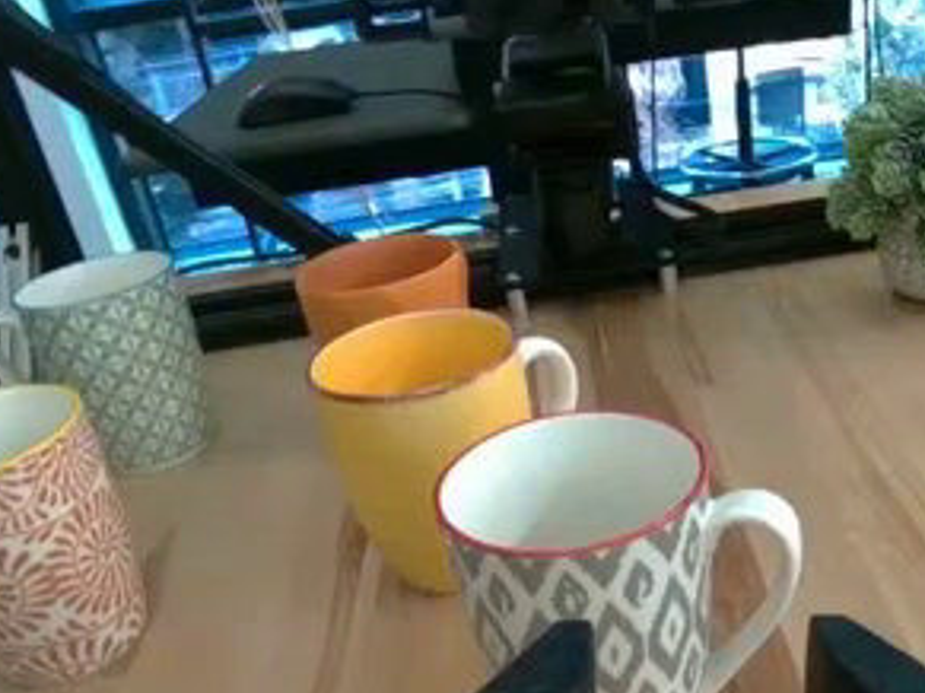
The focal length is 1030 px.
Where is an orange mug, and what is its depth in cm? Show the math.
Position in the image: (379, 290)
Edges: (303, 302), (466, 259)
Size in the image = sqrt((466 - 303)^2 + (302 - 259)^2) = 169 px
True size: about 8.5 cm
Depth = focal length * true size / size in the image = 1030 * 8.5 / 169 = 51.8 cm
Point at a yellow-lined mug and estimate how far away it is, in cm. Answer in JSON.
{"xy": [443, 402], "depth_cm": 39.0}
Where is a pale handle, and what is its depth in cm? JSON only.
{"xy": [748, 510], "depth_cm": 30.8}
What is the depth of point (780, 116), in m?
2.94
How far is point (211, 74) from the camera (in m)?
3.31
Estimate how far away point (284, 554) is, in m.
0.49
